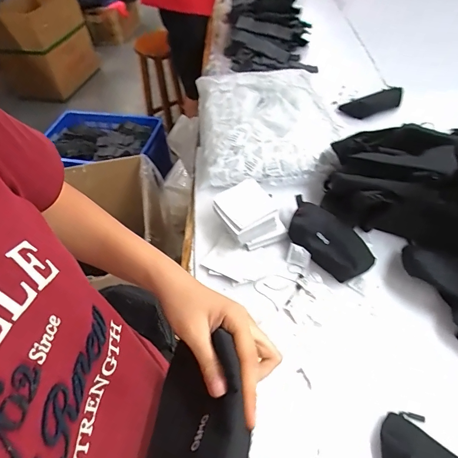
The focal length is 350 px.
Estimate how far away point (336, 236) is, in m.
0.670
